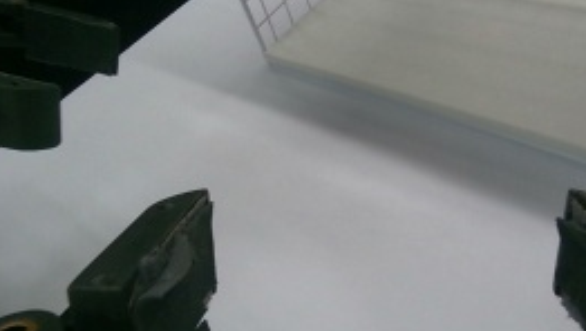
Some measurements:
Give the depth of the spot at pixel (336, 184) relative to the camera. 13.1 in.
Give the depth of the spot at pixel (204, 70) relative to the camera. 18.5 in.
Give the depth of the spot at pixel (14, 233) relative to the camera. 15.7 in.
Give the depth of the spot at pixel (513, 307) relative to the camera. 9.4 in.
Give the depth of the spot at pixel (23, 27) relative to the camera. 8.9 in.
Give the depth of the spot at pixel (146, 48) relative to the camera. 20.8 in.
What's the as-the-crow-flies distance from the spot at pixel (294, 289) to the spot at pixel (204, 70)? 10.1 in.
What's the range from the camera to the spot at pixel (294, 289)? 11.4 in.
